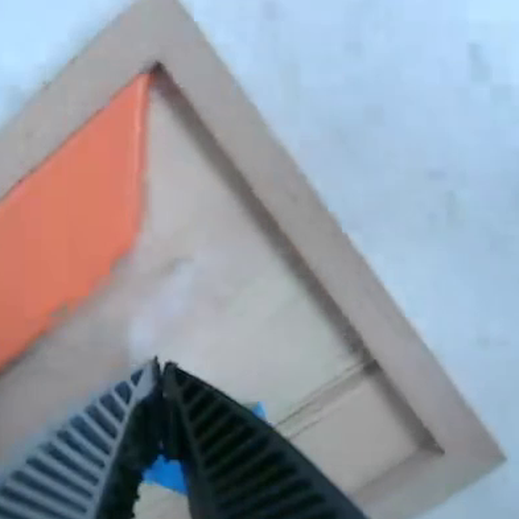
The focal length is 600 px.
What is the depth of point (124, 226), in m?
0.12
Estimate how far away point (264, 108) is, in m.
0.11
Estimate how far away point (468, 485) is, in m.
0.13
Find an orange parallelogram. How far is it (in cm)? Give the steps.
Location: (42, 248)
Edge pixels: (16, 187), (101, 281)
Size in pixels = √((101 − 16)² + (281 − 187)²) = 127 px
Physical size ≈ 2.4 cm
Distance from the camera = focal length × physical size / size in pixels = 600 × 2.4 / 127 = 11.3 cm
